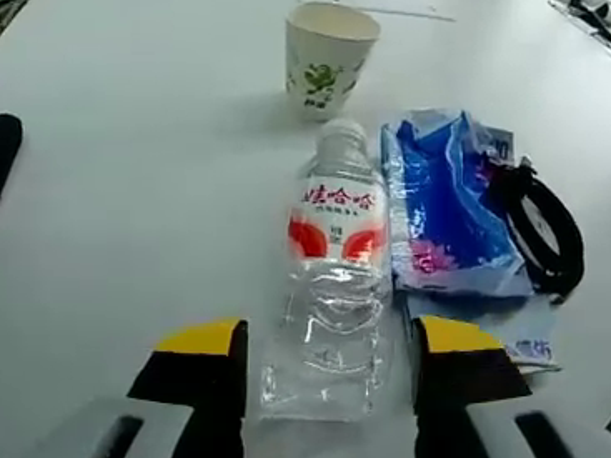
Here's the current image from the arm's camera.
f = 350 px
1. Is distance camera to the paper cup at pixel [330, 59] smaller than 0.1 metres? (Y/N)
N
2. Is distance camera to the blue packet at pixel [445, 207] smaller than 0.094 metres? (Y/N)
N
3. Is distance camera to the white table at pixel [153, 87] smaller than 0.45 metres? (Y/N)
Y
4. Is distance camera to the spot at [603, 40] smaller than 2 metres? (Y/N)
Y
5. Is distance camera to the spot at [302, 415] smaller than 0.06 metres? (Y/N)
N
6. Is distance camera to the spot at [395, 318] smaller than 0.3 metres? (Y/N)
Y
